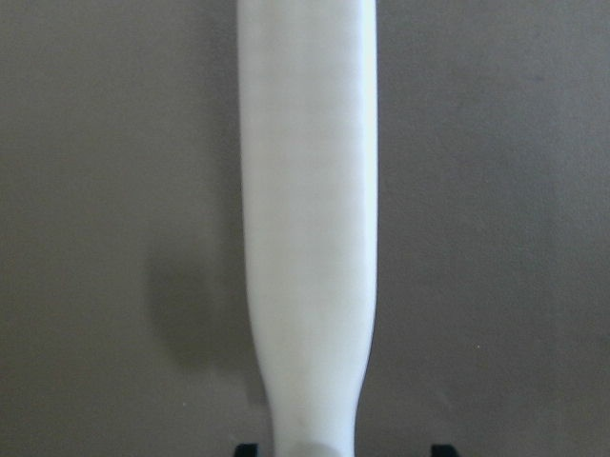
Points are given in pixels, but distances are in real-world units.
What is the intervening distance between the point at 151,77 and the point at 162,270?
8.2 cm

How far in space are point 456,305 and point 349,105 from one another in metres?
0.095

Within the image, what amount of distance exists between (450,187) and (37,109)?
0.585 ft

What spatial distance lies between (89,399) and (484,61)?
0.222 m

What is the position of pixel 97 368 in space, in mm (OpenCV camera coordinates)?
(-92, 62, 193)

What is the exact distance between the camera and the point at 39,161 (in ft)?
0.623

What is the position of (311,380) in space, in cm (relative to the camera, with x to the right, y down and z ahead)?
(0.2, 5.1, 14.5)

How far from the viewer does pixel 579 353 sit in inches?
7.26

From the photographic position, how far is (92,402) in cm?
19.4

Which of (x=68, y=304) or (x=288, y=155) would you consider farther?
(x=68, y=304)

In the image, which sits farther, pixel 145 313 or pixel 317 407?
pixel 145 313

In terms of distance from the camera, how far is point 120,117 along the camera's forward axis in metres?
0.187

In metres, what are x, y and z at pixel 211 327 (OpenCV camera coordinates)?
(-0.041, 0.044, 0.190)

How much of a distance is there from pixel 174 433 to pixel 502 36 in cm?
21.8

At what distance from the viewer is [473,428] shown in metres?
0.188

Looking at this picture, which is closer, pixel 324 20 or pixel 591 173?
pixel 324 20

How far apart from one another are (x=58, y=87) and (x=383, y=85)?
13.8 centimetres

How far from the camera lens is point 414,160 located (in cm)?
18.3

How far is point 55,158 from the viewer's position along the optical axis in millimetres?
189

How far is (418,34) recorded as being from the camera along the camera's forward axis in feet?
0.591

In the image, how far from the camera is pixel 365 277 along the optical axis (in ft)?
0.503
